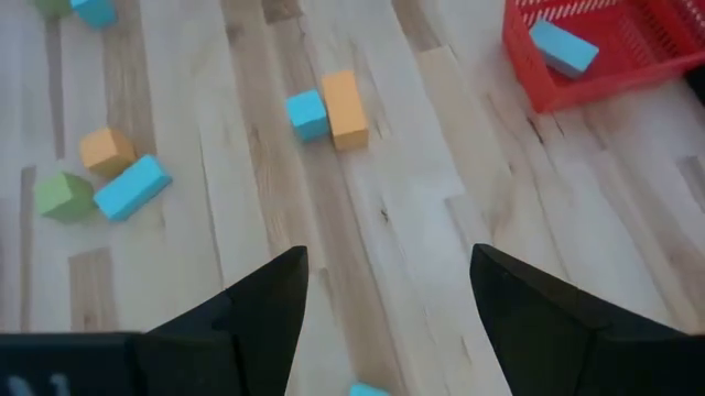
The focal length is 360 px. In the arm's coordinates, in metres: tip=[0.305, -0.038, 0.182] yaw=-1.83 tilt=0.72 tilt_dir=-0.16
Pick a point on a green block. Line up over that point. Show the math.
Green block: pixel (64, 204)
Where the gripper would land: (390, 307)
Gap right in the image ≈ -0.273 m
Gap up in the image ≈ 0.082 m
Image right, in the arm's axes = (cos(yaw), sin(yaw)) = (cos(-1.83), sin(-1.83)) = (-0.256, -0.967)
Image up, in the arm's axes = (-sin(yaw), cos(yaw)) = (0.967, -0.256)
Move = gap right × image right + gap up × image up = -0.273 × (-0.256, -0.967) + 0.082 × (0.967, -0.256) = (0.149, 0.243) m
Goal = tip + move = (0.305, -0.038) + (0.149, 0.243) = (0.454, 0.205) m
Distance to move = √(0.149² + 0.243²) = 0.285 m
Already lined up (within 0.02 m)? 0.285 ≥ 0.02, so no
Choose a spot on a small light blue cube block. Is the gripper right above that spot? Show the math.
Small light blue cube block: pixel (306, 113)
Where the gripper would land: (390, 307)
Gap right in the image ≈ -0.067 m
Gap up in the image ≈ 0.157 m
Image right, in the arm's axes = (cos(yaw), sin(yaw)) = (cos(-1.83), sin(-1.83)) = (-0.256, -0.967)
Image up, in the arm's axes = (-sin(yaw), cos(yaw)) = (0.967, -0.256)
Move = gap right × image right + gap up × image up = -0.067 × (-0.256, -0.967) + 0.157 × (0.967, -0.256) = (0.169, 0.025) m
Goal = tip + move = (0.305, -0.038) + (0.169, 0.025) = (0.474, -0.013) m
Distance to move = √(0.169² + 0.025²) = 0.171 m
Lined up (within 0.02 m)? 0.171 ≥ 0.02, so no
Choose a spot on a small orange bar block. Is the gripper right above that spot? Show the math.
Small orange bar block: pixel (342, 94)
Where the gripper would land: (390, 307)
Gap right in the image ≈ -0.037 m
Gap up in the image ≈ 0.175 m
Image right, in the arm's axes = (cos(yaw), sin(yaw)) = (cos(-1.83), sin(-1.83)) = (-0.256, -0.967)
Image up, in the arm's axes = (-sin(yaw), cos(yaw)) = (0.967, -0.256)
Move = gap right × image right + gap up × image up = -0.037 × (-0.256, -0.967) + 0.175 × (0.967, -0.256) = (0.179, -0.009) m
Goal = tip + move = (0.305, -0.038) + (0.179, -0.009) = (0.484, -0.047) m
Distance to move = √(0.179² + (-0.009)²) = 0.179 m
Lined up (within 0.02 m)? 0.179 ≥ 0.02, so no
